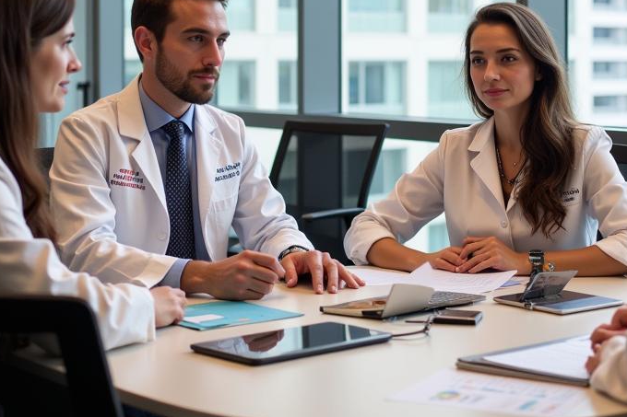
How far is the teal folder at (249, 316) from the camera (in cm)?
194.6
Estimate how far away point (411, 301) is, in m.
1.948
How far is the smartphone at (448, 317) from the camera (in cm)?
190.3
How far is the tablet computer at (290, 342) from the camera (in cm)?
171.4
